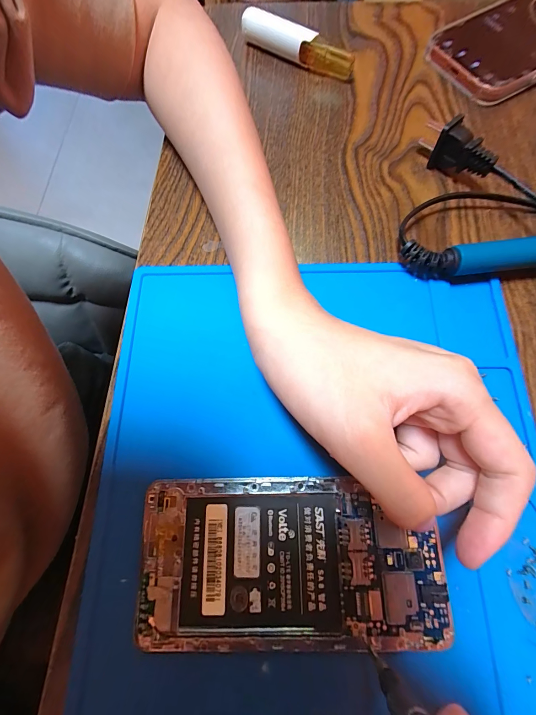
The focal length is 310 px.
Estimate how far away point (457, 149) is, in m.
0.195
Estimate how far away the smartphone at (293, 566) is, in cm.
14.4
